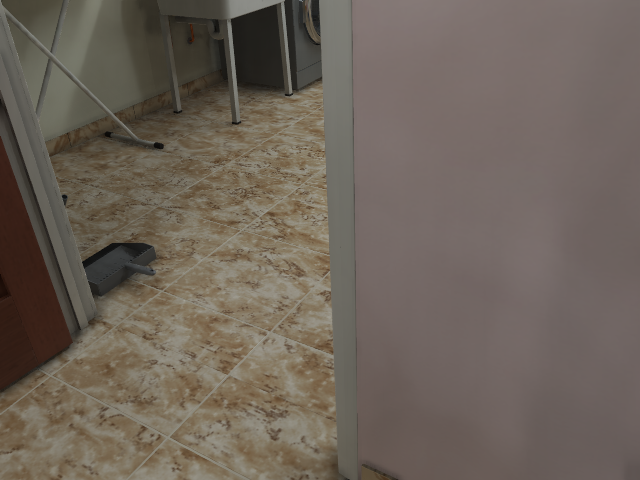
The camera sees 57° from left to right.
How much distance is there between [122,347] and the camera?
162.2 cm

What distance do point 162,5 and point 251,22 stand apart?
2.036 feet

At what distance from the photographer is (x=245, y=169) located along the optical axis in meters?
2.581

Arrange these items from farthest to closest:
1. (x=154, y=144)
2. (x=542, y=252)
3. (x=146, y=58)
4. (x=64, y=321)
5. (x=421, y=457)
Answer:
(x=146, y=58), (x=154, y=144), (x=64, y=321), (x=421, y=457), (x=542, y=252)

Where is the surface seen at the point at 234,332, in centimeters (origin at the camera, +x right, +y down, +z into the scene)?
(-24.1, 26.1, 165.5)

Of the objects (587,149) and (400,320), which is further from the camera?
(400,320)

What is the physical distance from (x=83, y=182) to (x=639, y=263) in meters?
2.333

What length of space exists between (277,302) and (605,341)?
43.90 inches

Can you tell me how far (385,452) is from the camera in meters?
1.129

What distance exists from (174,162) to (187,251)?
0.788 m

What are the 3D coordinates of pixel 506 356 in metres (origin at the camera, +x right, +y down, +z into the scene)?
(0.276, 0.172, 0.867)

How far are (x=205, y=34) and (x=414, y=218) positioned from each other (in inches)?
120.01

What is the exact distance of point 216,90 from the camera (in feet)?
11.714

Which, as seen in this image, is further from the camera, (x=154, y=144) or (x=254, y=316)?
(x=154, y=144)

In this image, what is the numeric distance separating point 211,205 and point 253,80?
1545mm

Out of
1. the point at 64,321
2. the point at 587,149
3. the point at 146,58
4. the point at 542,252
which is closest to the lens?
the point at 587,149

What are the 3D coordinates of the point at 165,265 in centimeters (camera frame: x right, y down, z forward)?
(-51.7, 8.5, 196.1)

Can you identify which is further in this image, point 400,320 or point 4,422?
point 4,422

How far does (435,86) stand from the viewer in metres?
0.723

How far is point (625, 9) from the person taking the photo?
0.583 metres

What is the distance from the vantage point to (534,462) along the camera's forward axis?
940mm

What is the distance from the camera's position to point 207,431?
4.468 ft

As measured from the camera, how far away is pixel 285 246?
2.029 m
